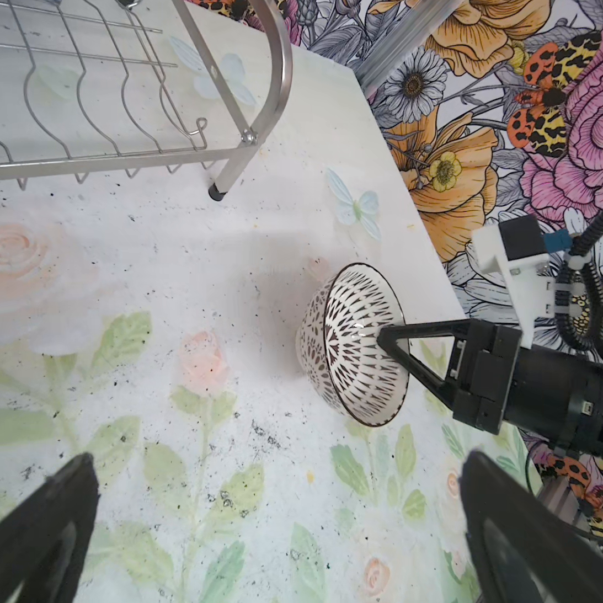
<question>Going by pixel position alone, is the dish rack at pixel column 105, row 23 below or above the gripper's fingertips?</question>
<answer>The dish rack at pixel column 105, row 23 appears above the gripper's fingertips in the frame.</answer>
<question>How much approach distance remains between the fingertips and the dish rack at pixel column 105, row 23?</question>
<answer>Looks like 378mm.</answer>
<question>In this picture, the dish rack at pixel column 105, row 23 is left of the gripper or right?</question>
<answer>Should be left.</answer>
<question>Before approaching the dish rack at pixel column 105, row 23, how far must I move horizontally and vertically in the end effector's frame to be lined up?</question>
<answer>Shift 172mm to the left and 124mm up.</answer>
